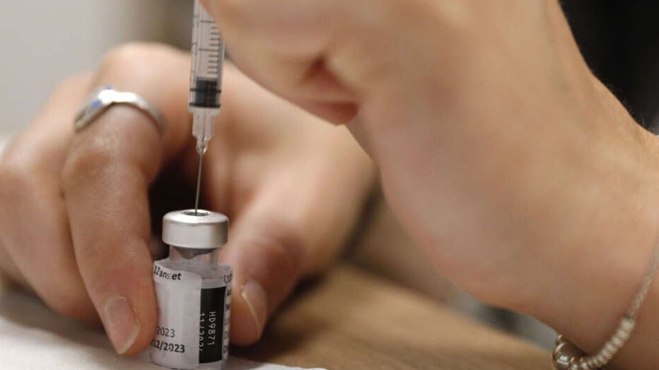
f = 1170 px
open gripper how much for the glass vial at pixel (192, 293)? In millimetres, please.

15 millimetres

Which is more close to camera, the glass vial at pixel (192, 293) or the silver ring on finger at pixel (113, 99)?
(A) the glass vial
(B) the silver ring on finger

(A) the glass vial

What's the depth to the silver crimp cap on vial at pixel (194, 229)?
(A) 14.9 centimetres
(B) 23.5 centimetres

(B) 23.5 centimetres

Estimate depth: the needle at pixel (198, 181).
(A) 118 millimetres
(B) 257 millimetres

(B) 257 millimetres

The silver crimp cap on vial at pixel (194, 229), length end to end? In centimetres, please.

1.3 centimetres

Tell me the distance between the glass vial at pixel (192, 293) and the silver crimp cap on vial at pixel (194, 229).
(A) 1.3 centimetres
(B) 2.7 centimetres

(A) 1.3 centimetres

